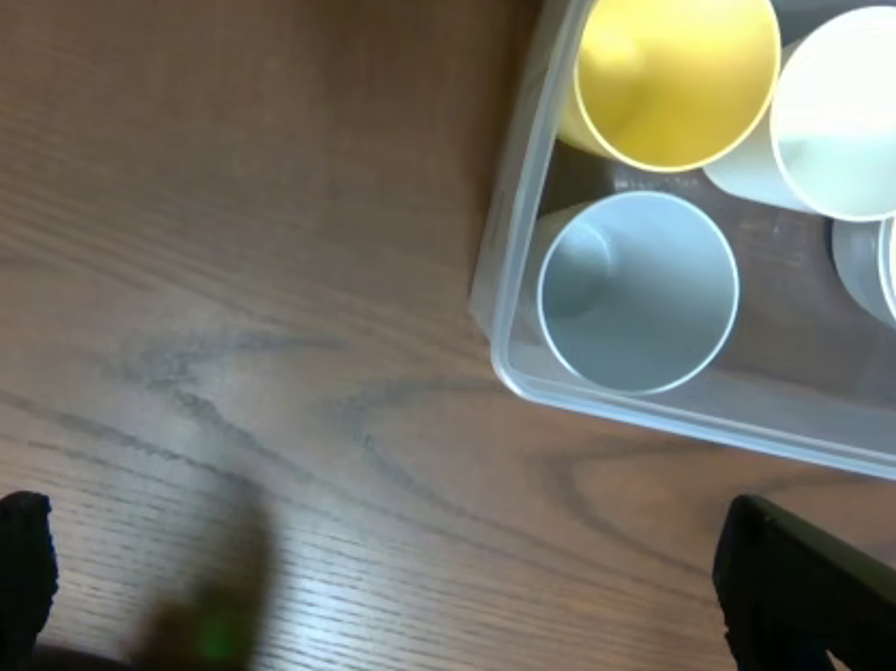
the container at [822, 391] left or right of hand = right
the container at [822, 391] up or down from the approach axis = down
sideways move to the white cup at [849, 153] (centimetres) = 18.5 to the right
